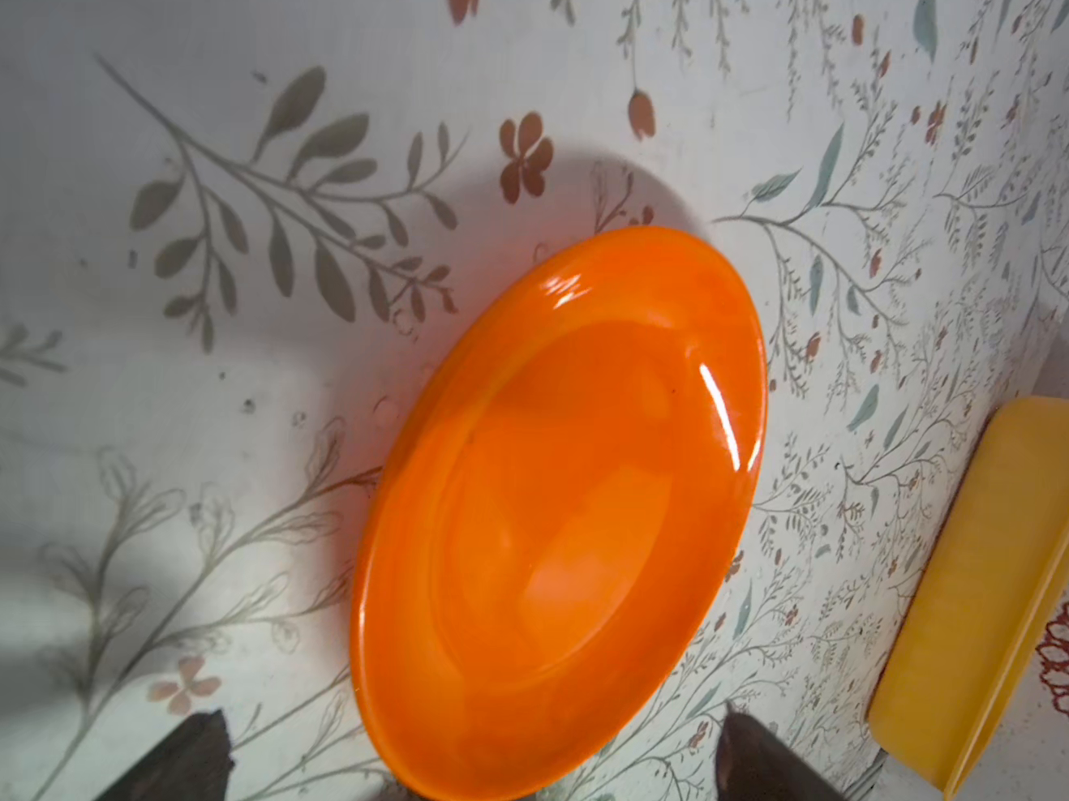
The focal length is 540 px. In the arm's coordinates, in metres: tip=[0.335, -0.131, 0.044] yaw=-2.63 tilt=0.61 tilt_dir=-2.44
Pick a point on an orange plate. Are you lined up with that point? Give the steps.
Orange plate: pixel (567, 495)
Going straight down, the gripper lands at: (393, 653)
Gap right in the image: about 0.058 m
Gap up in the image: about 0.014 m
Image right, in the arm's axes = (cos(yaw), sin(yaw)) = (cos(-2.63), sin(-2.63)) = (-0.872, -0.490)
Image up, in the arm's axes = (-sin(yaw), cos(yaw)) = (0.490, -0.872)
Move = gap right * image right + gap up * image up = 0.058 * (-0.872, -0.490) + 0.014 * (0.490, -0.872) = (-0.044, -0.041) m
Goal = tip + move = (0.335, -0.131) + (-0.044, -0.041) = (0.291, -0.172) m
Length of the move = sqrt((-0.044)^2 + (-0.041)^2) = 0.060 m
Lined up (within 0.02 m)? 0.060 >= 0.02, so no
